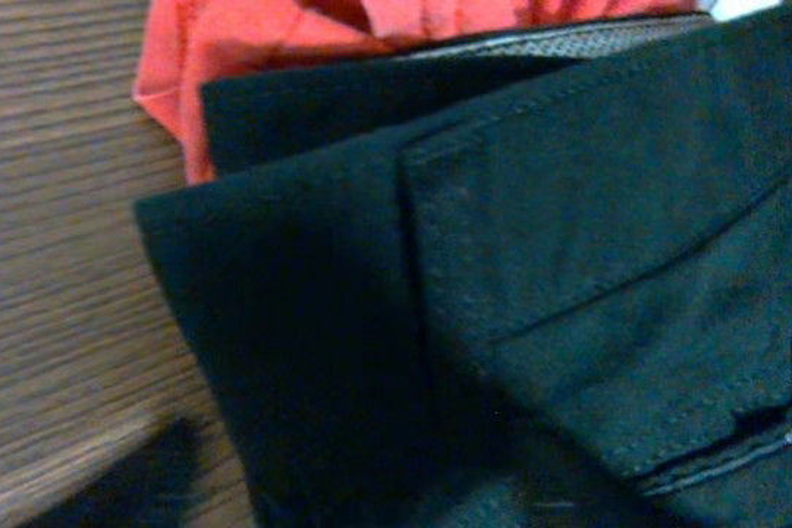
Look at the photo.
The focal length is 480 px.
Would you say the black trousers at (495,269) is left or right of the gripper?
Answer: Aligning the TCP with the black trousers requires a shift to the right.
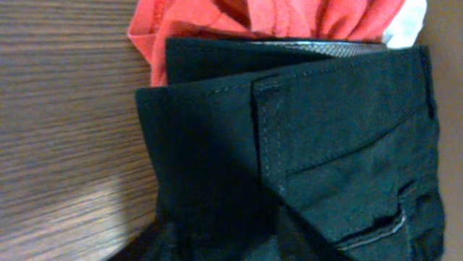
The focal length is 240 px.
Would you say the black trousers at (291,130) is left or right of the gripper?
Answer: Aligning the TCP with the black trousers requires a shift to the right.
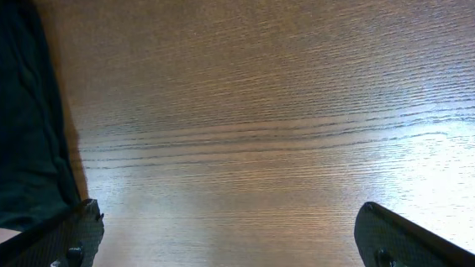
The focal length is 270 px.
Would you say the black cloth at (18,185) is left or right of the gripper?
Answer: Aligning the TCP with the black cloth requires a shift to the left.
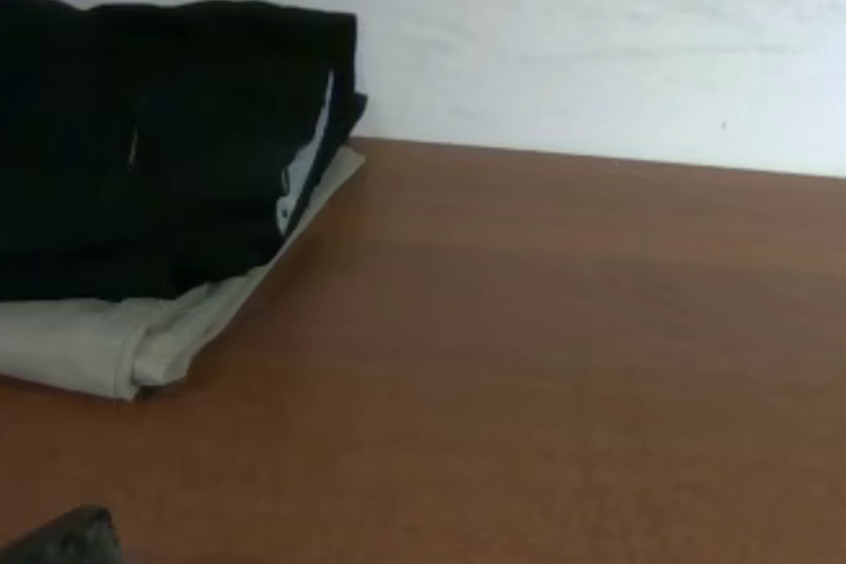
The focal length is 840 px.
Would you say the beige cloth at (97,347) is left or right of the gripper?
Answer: Aligning the TCP with the beige cloth at (97,347) requires a shift to the left.
